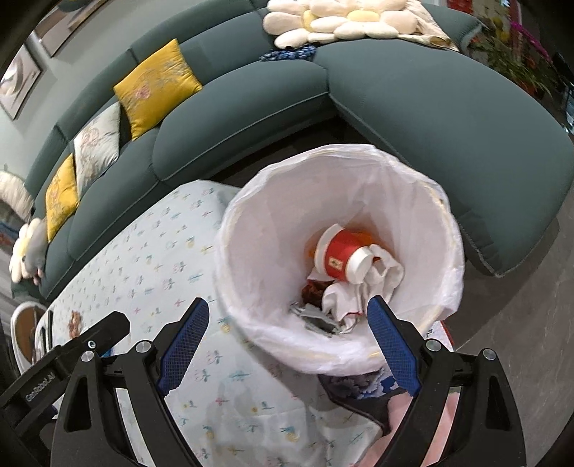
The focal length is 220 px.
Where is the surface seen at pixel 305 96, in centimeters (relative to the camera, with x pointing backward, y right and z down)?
(-62.1, 5.6, -48.1)

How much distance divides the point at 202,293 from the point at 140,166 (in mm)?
698

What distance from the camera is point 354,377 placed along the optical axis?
345 millimetres

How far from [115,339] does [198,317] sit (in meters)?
0.075

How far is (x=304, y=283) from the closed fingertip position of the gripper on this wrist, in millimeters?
271

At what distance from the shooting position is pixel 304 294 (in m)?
0.380

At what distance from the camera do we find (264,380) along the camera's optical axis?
0.606ft

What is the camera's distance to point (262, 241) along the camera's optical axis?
298 millimetres

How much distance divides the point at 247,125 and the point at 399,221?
580 millimetres

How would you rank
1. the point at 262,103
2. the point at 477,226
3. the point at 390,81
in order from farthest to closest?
1. the point at 262,103
2. the point at 390,81
3. the point at 477,226

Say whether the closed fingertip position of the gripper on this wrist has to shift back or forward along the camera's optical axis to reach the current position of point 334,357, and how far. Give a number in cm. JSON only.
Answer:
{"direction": "forward", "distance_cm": 2.2}

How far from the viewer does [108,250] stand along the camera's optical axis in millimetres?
379

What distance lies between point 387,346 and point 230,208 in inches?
8.65

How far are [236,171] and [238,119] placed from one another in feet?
1.302

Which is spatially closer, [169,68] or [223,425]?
[223,425]

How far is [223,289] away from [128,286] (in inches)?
9.36

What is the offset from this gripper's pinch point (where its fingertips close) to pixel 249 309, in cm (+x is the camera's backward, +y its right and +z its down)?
(-7.4, -3.8, 2.8)

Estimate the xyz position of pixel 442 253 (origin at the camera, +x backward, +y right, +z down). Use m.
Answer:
(-0.182, 0.152, 0.012)

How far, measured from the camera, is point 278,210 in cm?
30.5

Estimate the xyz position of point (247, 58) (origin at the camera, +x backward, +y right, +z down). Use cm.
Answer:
(-81.1, -20.2, -90.7)

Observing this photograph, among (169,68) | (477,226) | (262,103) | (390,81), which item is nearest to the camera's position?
(477,226)

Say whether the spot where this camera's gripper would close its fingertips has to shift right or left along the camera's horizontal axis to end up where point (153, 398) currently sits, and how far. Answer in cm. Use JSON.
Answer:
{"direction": "left", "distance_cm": 4.2}

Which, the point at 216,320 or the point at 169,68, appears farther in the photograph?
the point at 169,68

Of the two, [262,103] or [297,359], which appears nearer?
[297,359]

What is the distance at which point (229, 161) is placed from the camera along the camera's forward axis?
29.32 inches

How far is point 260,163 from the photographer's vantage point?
990 millimetres

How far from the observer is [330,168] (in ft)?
0.911
